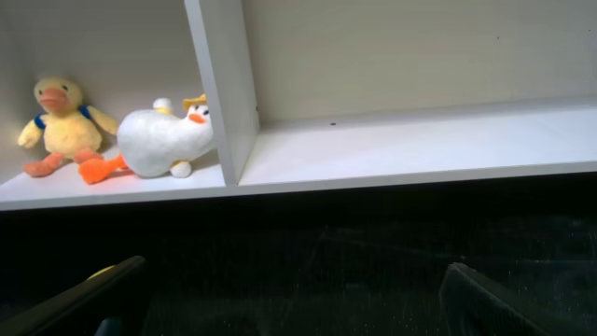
If this photo were flipped upside down, would the white goose near (167, 140) appear below the white divider near (224, 89)? no
Discarding the one that sits higher in the picture, which of the white goose near (167, 140) or the white divider near (224, 89) is kept? the white goose
If the camera were level and pointing due south, would the yellow duck near (57, 114) be toward the west or east? east
To push the white divider near (224, 89) closer to the yellow duck near (57, 114), which way in the camera image should the gripper shove it, left or right? left
